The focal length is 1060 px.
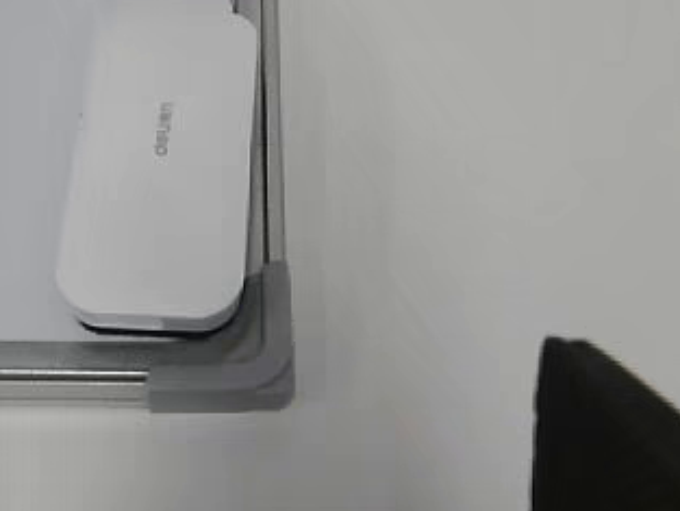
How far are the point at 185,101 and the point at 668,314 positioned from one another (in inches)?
7.37

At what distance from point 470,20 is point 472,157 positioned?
0.237 feet

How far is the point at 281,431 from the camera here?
347 mm

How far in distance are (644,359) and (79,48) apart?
24.0 centimetres

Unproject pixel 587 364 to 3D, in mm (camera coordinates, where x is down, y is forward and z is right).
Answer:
(11, 116, 26)

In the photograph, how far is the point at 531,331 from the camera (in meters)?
0.376

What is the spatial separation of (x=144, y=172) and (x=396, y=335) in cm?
10.4

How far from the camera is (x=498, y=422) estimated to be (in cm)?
35.7

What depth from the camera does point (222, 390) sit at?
0.337 metres

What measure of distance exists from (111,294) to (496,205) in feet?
0.487

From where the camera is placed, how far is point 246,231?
0.361 meters

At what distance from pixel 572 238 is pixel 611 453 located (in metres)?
0.302

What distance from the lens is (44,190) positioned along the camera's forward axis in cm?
37.8

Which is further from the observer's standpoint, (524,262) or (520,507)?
(524,262)

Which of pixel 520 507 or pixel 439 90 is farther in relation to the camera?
pixel 439 90

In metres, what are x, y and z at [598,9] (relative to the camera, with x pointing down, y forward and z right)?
(-0.105, 0.460, 0.110)

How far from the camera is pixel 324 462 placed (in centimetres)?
34.4

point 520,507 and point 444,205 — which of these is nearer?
point 520,507

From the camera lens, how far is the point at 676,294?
1.277ft

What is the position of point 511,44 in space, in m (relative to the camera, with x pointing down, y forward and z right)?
(-0.088, 0.445, 0.071)

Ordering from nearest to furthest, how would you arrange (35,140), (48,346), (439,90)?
(48,346) < (35,140) < (439,90)

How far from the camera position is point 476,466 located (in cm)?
34.8

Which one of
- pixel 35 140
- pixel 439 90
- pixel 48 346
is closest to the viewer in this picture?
pixel 48 346
